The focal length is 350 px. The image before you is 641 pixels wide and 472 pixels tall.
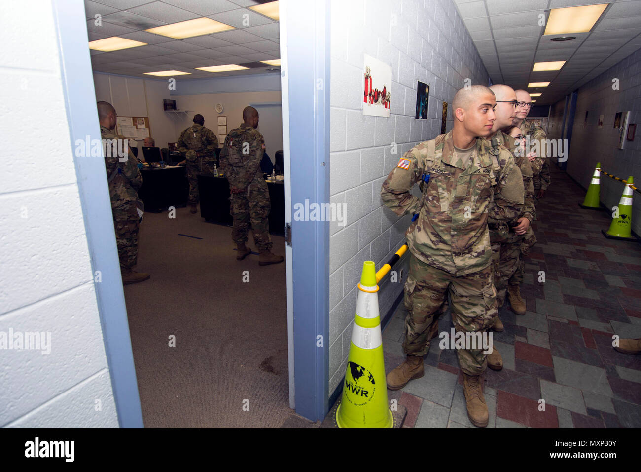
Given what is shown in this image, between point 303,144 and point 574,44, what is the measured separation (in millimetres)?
6057

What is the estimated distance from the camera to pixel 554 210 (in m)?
6.45

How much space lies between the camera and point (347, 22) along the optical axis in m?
1.53

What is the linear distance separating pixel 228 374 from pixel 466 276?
1510 millimetres

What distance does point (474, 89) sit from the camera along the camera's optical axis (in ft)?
5.54

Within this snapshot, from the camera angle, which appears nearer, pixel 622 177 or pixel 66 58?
pixel 66 58

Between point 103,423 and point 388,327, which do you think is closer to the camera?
point 103,423

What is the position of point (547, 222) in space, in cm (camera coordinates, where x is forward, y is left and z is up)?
(558, -356, 21)

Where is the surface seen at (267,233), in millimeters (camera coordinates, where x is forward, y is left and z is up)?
(4035, 603, 31)

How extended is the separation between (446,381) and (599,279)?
248 cm

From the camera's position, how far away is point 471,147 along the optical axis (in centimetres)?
176

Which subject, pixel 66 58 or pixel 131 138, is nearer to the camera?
pixel 66 58

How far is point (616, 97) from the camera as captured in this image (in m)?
6.58

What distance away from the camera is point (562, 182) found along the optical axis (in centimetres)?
986

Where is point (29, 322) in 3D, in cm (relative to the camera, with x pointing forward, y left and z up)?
(72, 59, -17)

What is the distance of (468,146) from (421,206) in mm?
376

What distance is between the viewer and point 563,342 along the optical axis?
249 cm

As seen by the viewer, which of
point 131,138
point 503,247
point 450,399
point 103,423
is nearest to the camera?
point 103,423

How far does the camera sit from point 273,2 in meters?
3.62

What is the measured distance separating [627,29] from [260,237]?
534 cm

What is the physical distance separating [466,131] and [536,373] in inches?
61.3

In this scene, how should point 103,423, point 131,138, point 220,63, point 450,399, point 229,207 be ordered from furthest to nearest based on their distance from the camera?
1. point 131,138
2. point 220,63
3. point 229,207
4. point 450,399
5. point 103,423
